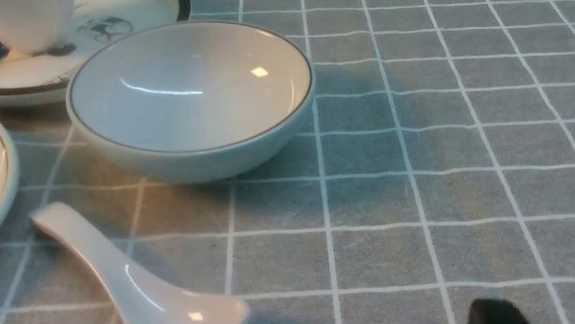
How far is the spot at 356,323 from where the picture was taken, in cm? ~26.1 centimetres
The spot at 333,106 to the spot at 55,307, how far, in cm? ~19.0 centimetres
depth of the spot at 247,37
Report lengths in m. ~0.372 metres
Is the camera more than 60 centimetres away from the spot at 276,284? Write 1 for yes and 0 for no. 0
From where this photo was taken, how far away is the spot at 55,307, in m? ~0.275 metres
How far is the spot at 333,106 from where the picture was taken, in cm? ~38.0 centimetres
